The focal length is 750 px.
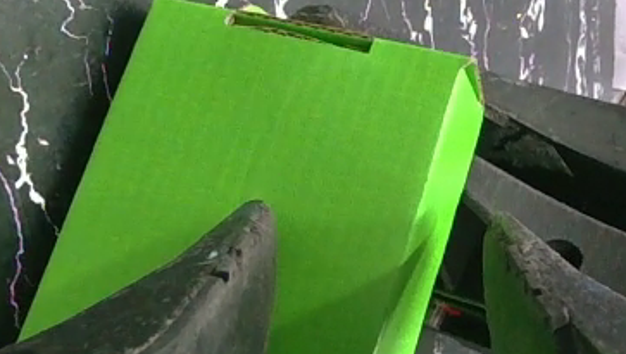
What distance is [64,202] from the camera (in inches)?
7.09

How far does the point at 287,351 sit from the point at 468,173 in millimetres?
57

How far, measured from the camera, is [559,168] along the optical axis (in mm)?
177

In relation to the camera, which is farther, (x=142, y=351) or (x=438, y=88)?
(x=438, y=88)

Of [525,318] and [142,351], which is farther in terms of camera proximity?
[525,318]

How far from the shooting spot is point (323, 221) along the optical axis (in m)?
0.151

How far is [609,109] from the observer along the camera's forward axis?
0.174m

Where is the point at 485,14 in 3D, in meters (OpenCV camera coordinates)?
(0.091, -0.085, 0.380)

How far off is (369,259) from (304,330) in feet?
0.060

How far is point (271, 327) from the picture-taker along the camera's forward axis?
14.8cm

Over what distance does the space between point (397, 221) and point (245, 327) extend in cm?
4.1

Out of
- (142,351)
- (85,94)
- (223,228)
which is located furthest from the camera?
(85,94)

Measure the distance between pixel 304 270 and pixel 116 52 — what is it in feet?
0.247

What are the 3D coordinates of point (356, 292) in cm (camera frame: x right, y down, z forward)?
(0.9, 2.2, 14.5)

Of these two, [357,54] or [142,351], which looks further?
[357,54]

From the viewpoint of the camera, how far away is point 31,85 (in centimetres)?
16.8

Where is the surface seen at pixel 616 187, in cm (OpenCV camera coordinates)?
(7.2, 0.3, 17.2)

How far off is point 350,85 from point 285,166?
2.2cm

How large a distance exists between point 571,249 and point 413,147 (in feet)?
0.156

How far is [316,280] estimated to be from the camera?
148 mm

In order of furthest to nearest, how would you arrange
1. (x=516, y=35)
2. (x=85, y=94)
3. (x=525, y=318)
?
(x=516, y=35) > (x=85, y=94) > (x=525, y=318)

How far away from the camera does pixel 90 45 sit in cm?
17.8

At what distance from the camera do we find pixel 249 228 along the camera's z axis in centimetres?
12.9
